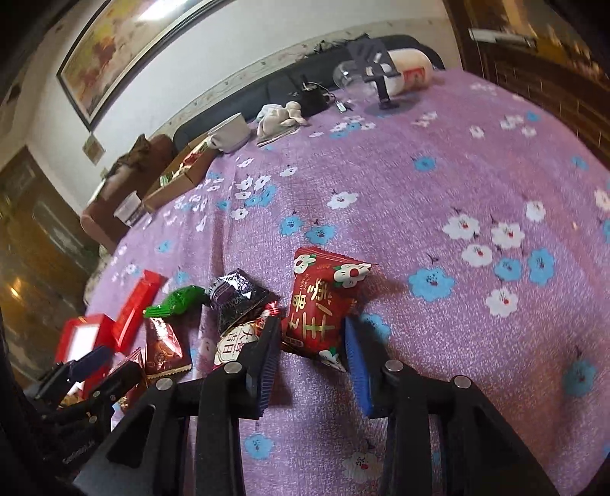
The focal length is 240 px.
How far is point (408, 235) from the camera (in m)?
0.151
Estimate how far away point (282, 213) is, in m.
0.220
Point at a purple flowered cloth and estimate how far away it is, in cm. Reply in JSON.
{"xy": [439, 172], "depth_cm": 17.4}
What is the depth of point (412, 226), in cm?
15.4
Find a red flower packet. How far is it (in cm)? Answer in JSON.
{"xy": [324, 301], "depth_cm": 11.6}
